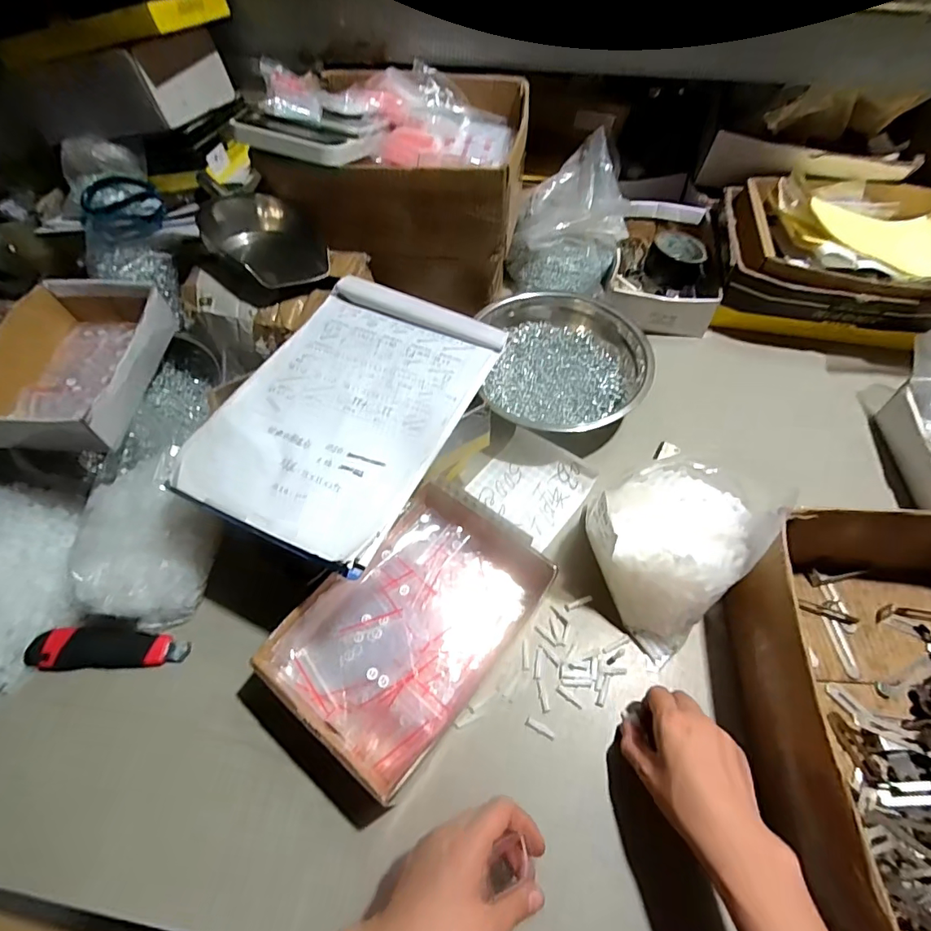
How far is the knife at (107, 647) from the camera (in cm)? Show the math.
Edge pixels: (24, 653), (191, 647)
Real size across the view ≈ 17.2 cm
Apparent size = √((191 − 24)² + (653 − 647)²) = 167 px
Focal length ≈ 490 px
Distance from the camera = focal length × real size / apparent size = 490 × 17.2 / 167 = 50.5 cm
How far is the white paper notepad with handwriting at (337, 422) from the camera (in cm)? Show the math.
Edge pixels: (408, 295), (257, 532)
Real size across the view ≈ 28.2 cm
Apparent size = √((408 − 257)² + (532 − 295)²) = 281 px
Distance from the camera = focal length × real size / apparent size = 490 × 28.2 / 281 = 49.2 cm
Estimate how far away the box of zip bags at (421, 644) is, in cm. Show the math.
Edge pixels: (522, 532), (317, 740)
Real size across the view ≈ 29.4 cm
Apparent size = √((522 − 317)² + (740 − 532)²) = 292 px
Distance from the camera = focal length × real size / apparent size = 490 × 29.4 / 292 = 49.3 cm
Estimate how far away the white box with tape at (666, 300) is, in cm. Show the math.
Edge pixels: (660, 201), (660, 335)
Real size across the view ≈ 21.6 cm
Apparent size = 335 − 201 = 134 px
Distance from the camera = focal length × real size / apparent size = 490 × 21.6 / 134 = 79.0 cm
